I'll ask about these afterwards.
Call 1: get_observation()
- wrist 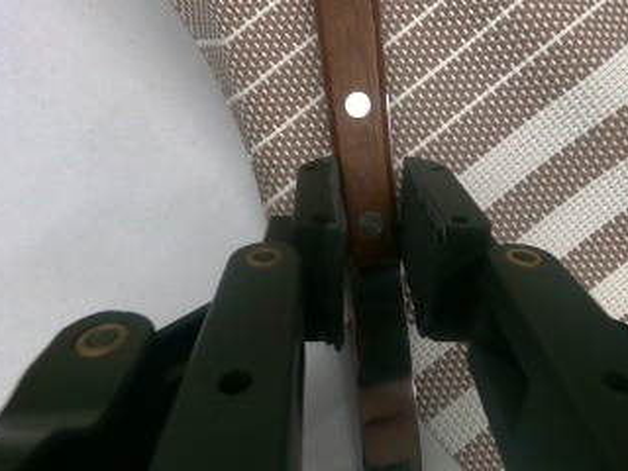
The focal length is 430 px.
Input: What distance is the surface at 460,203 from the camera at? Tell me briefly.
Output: That's 78mm.
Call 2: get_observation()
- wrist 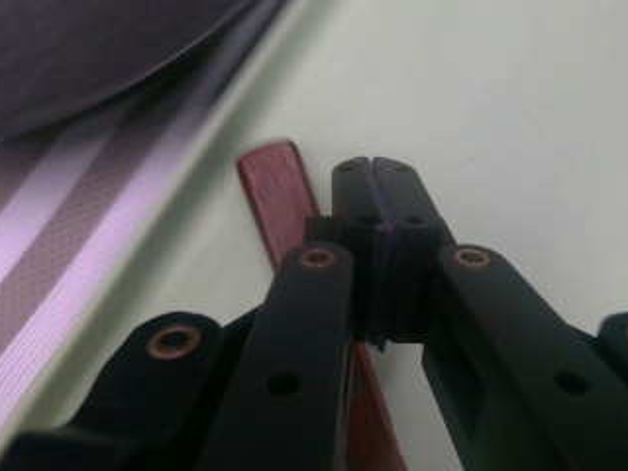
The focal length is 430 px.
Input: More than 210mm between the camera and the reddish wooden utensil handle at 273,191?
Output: No
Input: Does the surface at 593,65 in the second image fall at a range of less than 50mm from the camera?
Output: No
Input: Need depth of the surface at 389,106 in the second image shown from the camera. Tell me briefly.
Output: Maybe 116mm.
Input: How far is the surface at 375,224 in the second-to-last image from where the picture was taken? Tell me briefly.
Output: About 95mm from the camera.
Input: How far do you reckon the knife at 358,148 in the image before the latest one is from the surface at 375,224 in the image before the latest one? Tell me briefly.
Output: About 17mm.
